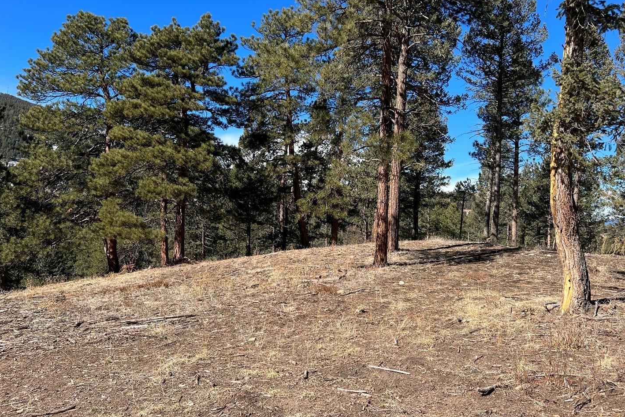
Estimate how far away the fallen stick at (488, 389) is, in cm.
399.6
